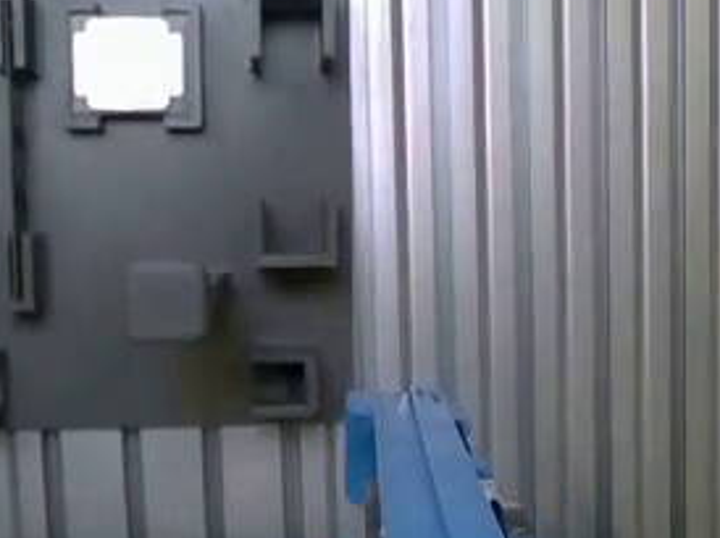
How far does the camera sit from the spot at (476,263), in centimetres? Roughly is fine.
52 centimetres.
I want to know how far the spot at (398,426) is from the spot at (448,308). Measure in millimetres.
305 millimetres.
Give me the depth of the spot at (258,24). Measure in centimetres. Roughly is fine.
49 centimetres.
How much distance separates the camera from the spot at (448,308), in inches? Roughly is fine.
20 inches.
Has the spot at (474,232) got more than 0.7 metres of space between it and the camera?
No.
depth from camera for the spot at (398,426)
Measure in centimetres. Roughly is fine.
22 centimetres.
